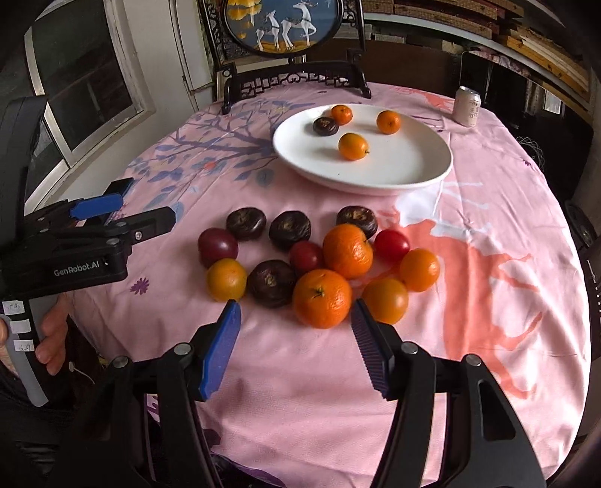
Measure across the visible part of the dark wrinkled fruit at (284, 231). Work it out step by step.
Actual size ≈ 4.0 cm
Opposite edges: (270, 239), (308, 219)
Size in the image = √((308 − 270)² + (239 − 219)²) = 43 px
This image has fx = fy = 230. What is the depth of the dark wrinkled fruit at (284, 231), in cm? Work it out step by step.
Depth = focal length × actual size / size in the image = 230 × 4.0 / 43 = 21.4 cm
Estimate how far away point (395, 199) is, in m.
0.249
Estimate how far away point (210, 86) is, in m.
1.265
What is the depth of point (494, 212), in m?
0.216
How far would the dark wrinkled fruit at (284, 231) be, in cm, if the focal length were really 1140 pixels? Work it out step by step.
Depth = focal length × actual size / size in the image = 1140 × 4.0 / 43 = 106.0 cm
